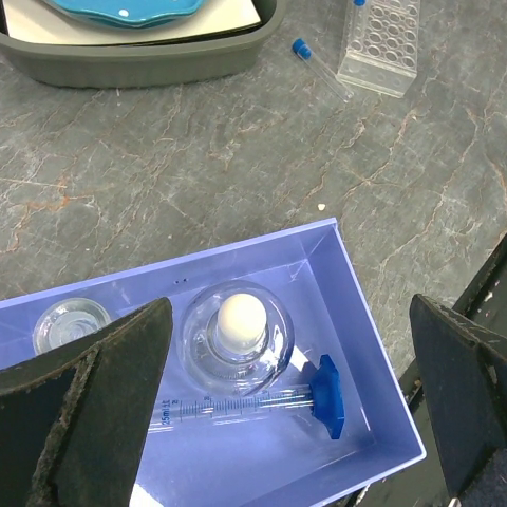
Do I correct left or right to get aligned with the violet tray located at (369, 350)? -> right
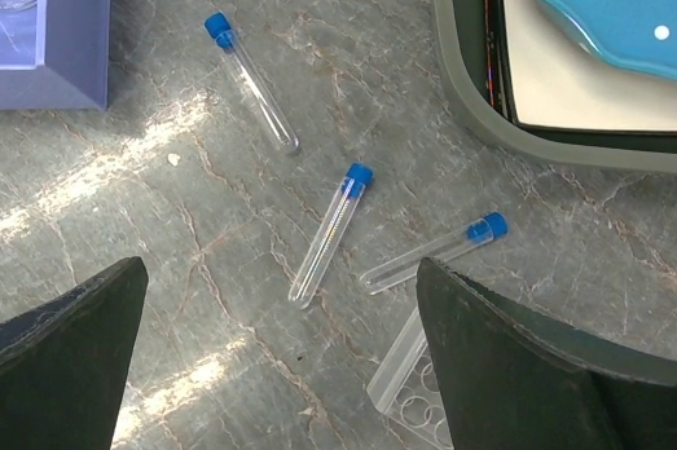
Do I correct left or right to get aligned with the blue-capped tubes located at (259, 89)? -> left
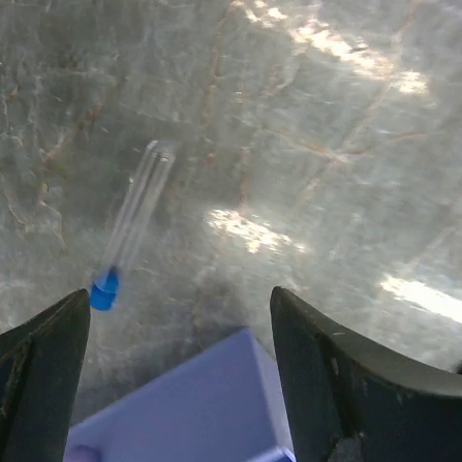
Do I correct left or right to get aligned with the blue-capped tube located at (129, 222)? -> left
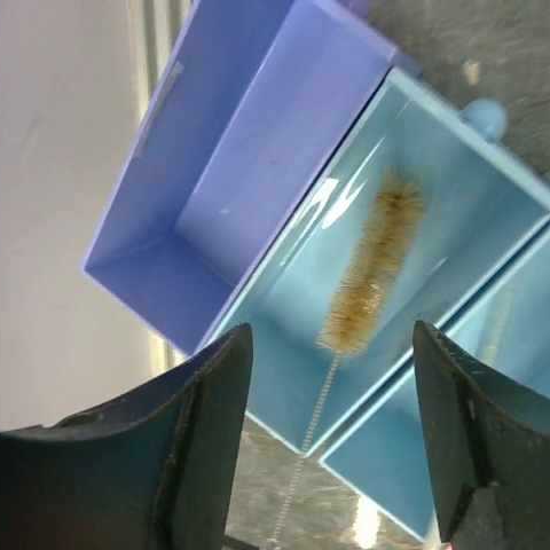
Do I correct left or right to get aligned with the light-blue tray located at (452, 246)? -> right
